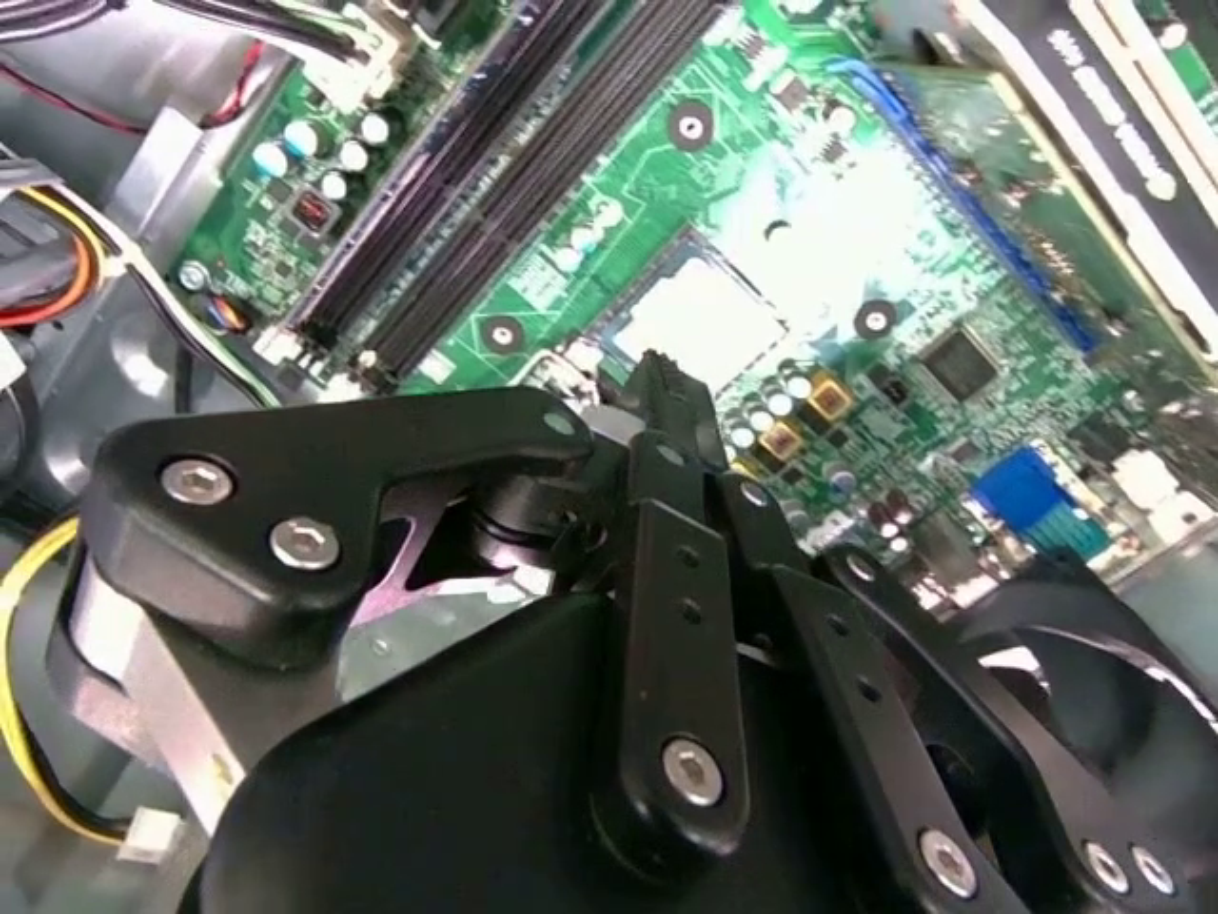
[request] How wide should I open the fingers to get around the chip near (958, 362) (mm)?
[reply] 15 millimetres
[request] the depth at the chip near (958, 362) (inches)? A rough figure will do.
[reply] 9 inches
